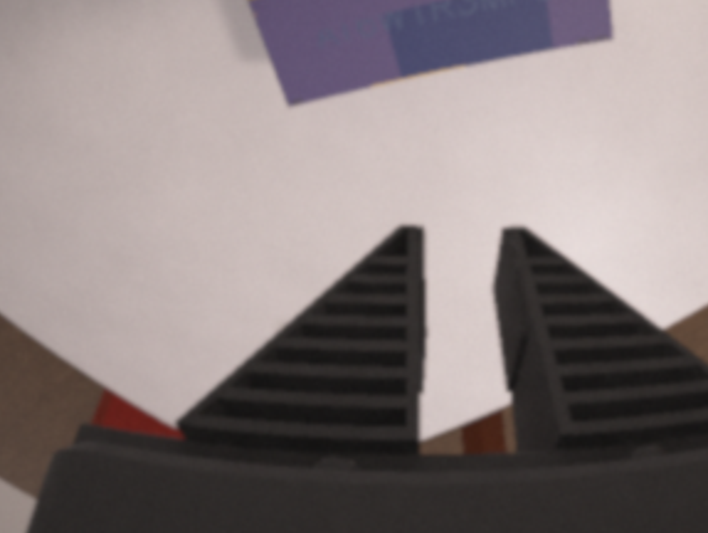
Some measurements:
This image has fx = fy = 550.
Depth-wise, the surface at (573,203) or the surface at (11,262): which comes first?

surface at (573,203)

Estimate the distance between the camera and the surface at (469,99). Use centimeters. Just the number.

28.8

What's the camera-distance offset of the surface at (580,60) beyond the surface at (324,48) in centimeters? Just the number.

4.4

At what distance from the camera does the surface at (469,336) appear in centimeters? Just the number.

42.6

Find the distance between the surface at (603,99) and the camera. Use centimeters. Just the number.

27.8

